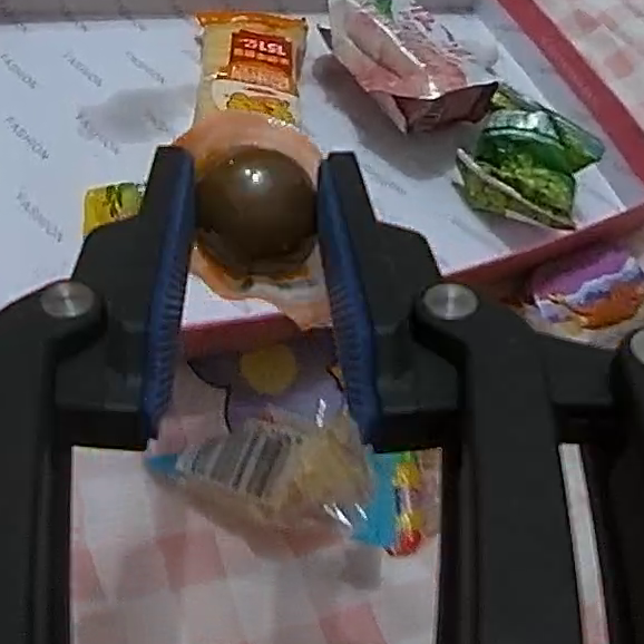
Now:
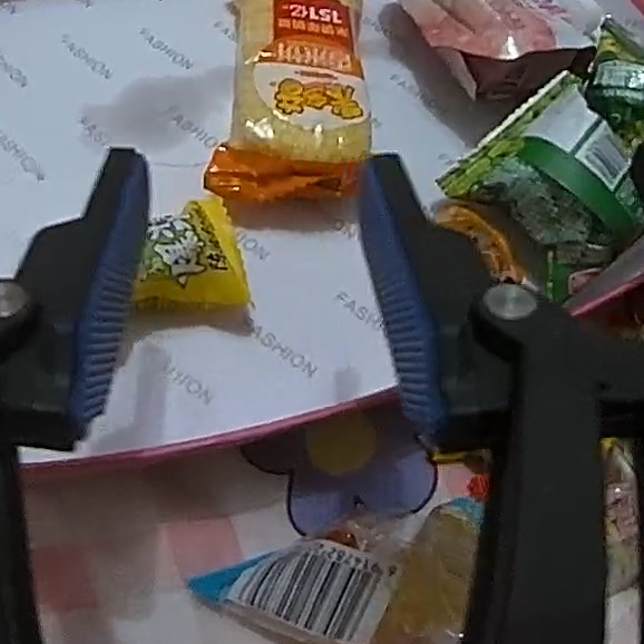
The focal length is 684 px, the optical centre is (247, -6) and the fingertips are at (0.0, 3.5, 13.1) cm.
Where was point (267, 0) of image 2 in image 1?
[227, 35]
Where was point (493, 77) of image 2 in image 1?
[418, 113]
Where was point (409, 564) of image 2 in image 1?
[312, 438]
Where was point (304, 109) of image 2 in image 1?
[248, 115]
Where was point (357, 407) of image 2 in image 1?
[281, 338]
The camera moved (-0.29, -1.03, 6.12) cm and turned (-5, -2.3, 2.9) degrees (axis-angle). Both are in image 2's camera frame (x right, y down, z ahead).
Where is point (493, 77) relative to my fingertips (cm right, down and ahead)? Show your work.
In image 1: (418, 113)
Lens distortion: too large to triangulate
Estimated depth ≈ 20.4 cm
Right of the camera ≈ 7.7 cm
Down from the camera ≈ 2.6 cm
From the fingertips = (right, down, depth) - fingertips = (7.7, 2.6, 20.4) - (0.0, 3.5, 13.1) = (7.7, -0.9, 7.3) cm
Would the fingertips close on that exact spot? no
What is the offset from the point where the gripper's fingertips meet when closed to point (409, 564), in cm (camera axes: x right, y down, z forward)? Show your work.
In image 1: (312, 438)
Lens distortion: too large to triangulate
Estimated depth ≈ 9.4 cm
Right of the camera ≈ 3.1 cm
Down from the camera ≈ 10.8 cm
From the fingertips = (right, down, depth) - fingertips = (3.1, 10.8, 9.4) - (0.0, 3.5, 13.1) = (3.1, 7.3, -3.7) cm
Would the fingertips close on that exact spot? no
